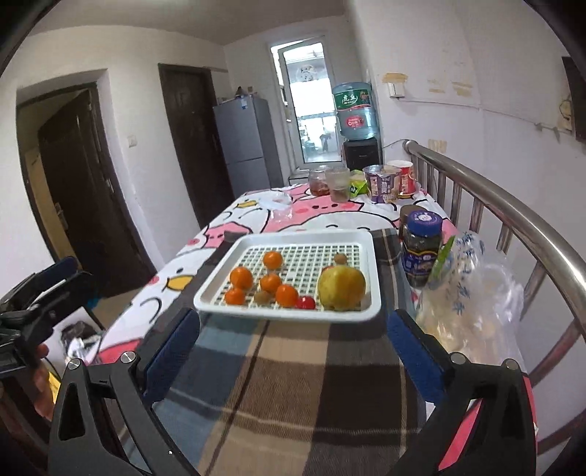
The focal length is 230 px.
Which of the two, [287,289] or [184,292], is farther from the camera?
[184,292]

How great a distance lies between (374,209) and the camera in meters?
0.645

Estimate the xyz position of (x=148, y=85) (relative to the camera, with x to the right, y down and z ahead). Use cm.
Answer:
(-124.4, -138.7, 128.7)

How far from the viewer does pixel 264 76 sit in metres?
2.358

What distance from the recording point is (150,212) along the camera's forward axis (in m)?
1.561

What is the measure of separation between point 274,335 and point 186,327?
0.253m

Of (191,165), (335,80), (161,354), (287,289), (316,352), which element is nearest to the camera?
(161,354)

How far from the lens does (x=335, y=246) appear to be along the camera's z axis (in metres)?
0.492

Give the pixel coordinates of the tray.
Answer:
[369, 271]

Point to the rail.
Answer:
(513, 205)

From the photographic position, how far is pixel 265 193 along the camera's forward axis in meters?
0.979

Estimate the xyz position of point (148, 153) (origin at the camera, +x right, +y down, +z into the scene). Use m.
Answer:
(-1.175, -0.744, 1.471)

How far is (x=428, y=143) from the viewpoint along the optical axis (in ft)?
3.328

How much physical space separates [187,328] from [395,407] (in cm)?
24.4

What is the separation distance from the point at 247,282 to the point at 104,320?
2076mm

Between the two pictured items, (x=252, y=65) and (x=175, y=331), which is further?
(x=252, y=65)

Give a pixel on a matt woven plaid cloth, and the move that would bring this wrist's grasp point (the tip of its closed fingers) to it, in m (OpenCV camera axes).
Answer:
(293, 385), offset (0.002, 0.141, 0.116)

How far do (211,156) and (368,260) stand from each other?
2.435 meters

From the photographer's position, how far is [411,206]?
475mm

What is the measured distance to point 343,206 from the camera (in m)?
0.706
